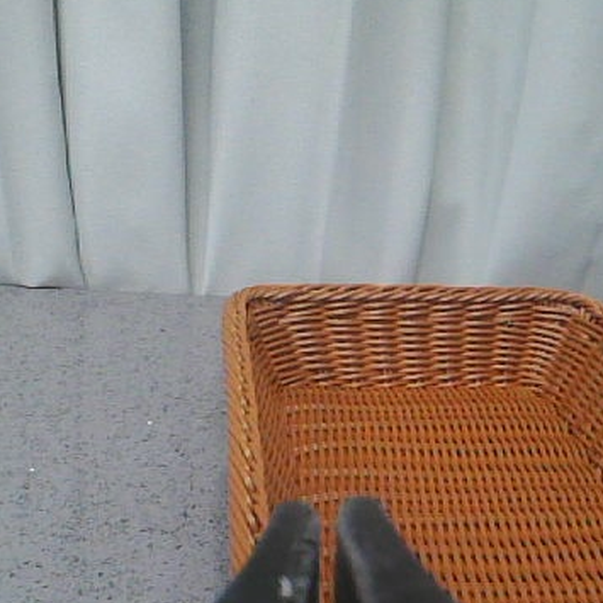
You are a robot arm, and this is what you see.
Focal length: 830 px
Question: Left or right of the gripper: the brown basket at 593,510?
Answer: Right

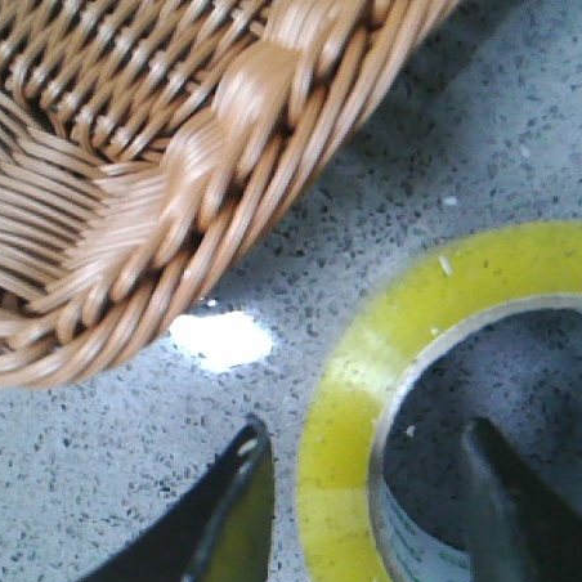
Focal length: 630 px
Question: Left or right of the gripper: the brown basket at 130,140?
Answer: Left

